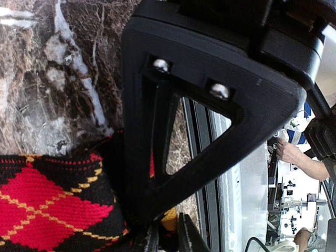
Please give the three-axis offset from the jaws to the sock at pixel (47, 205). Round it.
Left: 2 inches, up: 2 inches, back: 1 inch
